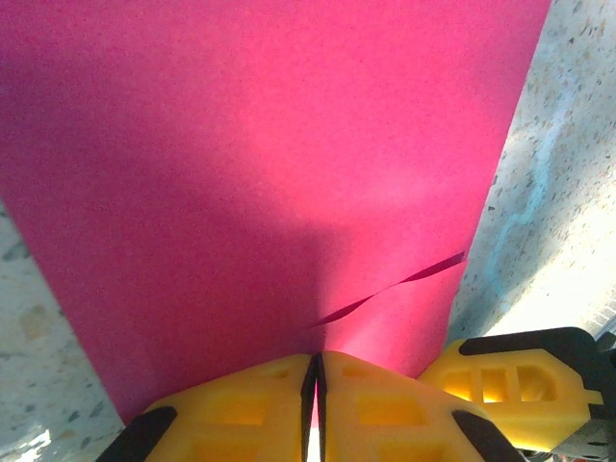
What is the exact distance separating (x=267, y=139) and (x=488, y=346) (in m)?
0.114

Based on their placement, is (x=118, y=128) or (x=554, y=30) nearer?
(x=118, y=128)

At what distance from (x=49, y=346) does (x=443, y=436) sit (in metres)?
0.058

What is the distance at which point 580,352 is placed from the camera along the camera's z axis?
0.371 feet

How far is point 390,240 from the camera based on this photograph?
8.8cm

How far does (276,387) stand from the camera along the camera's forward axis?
69 millimetres

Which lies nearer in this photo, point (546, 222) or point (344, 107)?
point (344, 107)

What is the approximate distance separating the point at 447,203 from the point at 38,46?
0.087m

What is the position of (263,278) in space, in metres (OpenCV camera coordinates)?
(-0.008, 0.009, 0.069)

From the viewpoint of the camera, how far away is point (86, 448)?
64 millimetres

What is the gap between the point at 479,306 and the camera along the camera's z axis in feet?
0.475

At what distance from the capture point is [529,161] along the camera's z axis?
0.116m

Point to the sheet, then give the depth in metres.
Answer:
(269,174), 0.061 metres

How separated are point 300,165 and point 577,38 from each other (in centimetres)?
9.1

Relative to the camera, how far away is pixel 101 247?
0.051 m

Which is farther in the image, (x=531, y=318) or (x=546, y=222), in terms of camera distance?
(x=531, y=318)

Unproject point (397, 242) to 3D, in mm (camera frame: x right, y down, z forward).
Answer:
(22, 3, 90)

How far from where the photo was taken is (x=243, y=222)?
62mm
